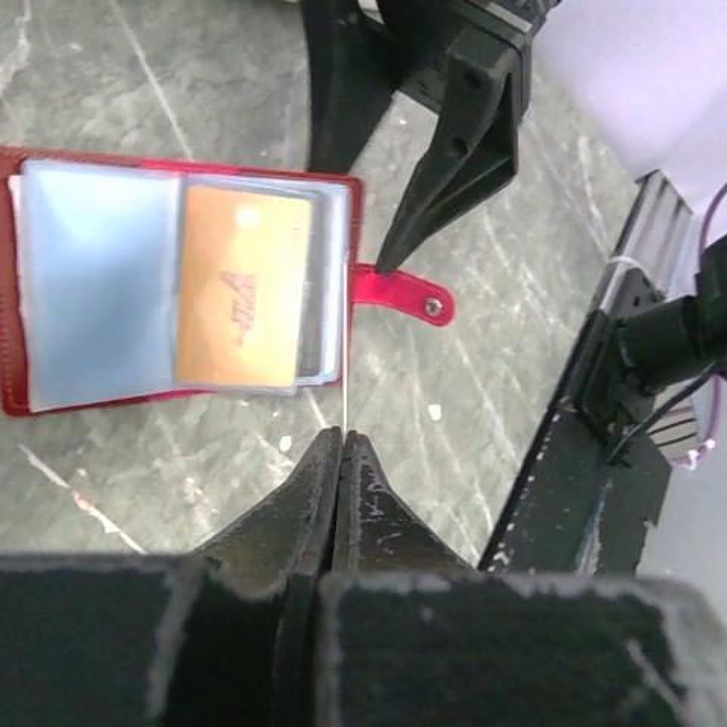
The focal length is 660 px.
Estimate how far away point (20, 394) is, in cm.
25.6
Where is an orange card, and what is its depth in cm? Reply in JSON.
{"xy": [244, 256], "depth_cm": 29.0}
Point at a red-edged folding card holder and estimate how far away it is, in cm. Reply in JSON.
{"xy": [405, 294], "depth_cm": 33.4}
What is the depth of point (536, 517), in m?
0.418
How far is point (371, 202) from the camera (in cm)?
42.3
